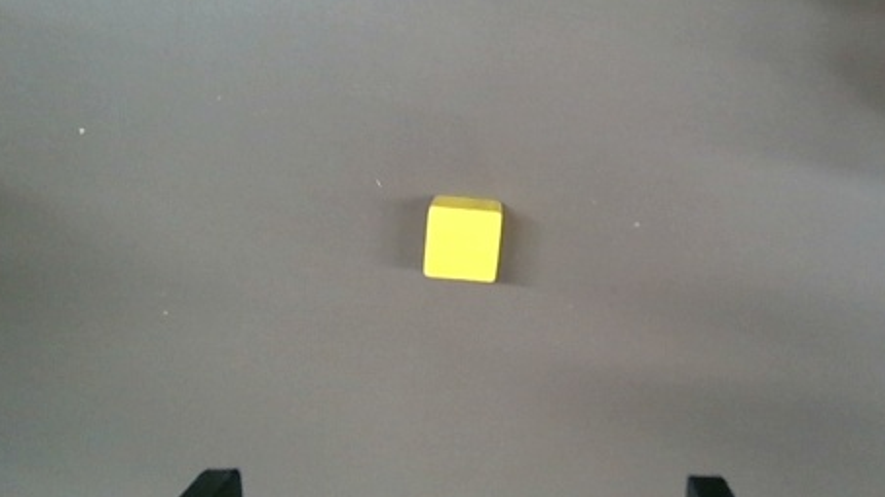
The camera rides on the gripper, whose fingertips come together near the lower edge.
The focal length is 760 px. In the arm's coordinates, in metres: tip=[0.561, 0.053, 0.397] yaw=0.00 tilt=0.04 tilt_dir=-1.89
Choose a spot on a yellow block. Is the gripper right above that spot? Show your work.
Yellow block: pixel (462, 225)
Spot straight below the gripper: (508, 217)
Gap right in the picture ≈ -0.030 m
Gap up in the picture ≈ 0.002 m
Picture right, in the arm's axes = (cos(yaw), sin(yaw)) = (cos(0.00), sin(0.00)) = (1.000, 0.000)
Picture up, in the arm's axes = (-sin(yaw), cos(yaw)) = (0.000, 1.000)
Move = gap right * picture right + gap up * picture up = -0.030 * (1.000, 0.000) + 0.002 * (0.000, 1.000) = (-0.030, 0.002) m
Goal = tip + move = (0.561, 0.053) + (-0.030, 0.002) = (0.531, 0.055) m
Distance to move = sqrt((-0.030)^2 + 0.002^2) = 0.030 m
Lined up (within 0.02 m)? 0.030 >= 0.02, so no
